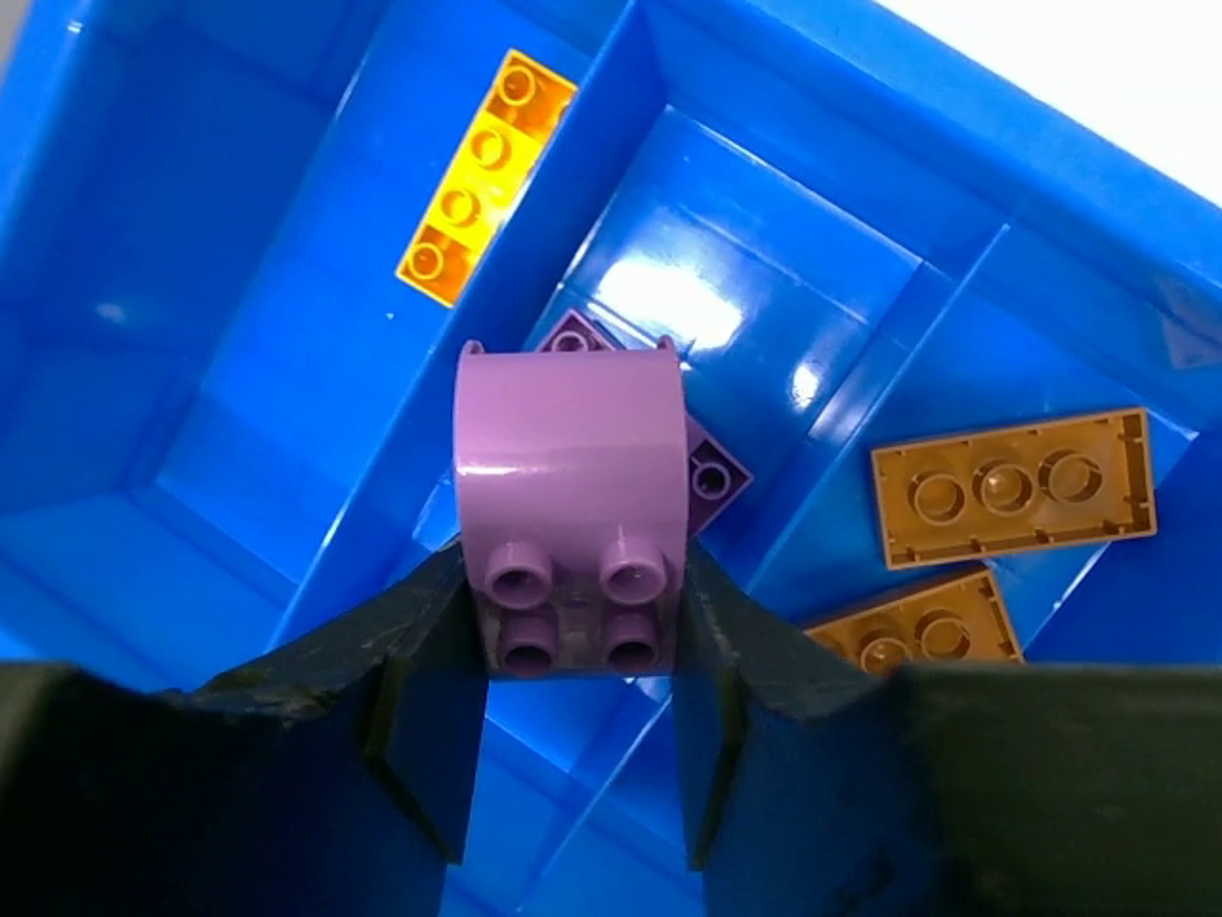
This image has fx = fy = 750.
In the image, does the blue tray @ (881, 249) appear up or down from the purple lego @ (569, 438)?
Answer:
up
To end up at the blue tray @ (881, 249), should the purple lego @ (569, 438) be nudged left or right?
Answer:
right
With the camera as the reference point, is the blue tray @ (881, 249) closer or farther than the purple lego @ (569, 438)?
Answer:
farther
Robot gripper fingers open to 60 millimetres: is the purple lego @ (569, 438) narrow enough to fit between them?
Answer:
Yep.
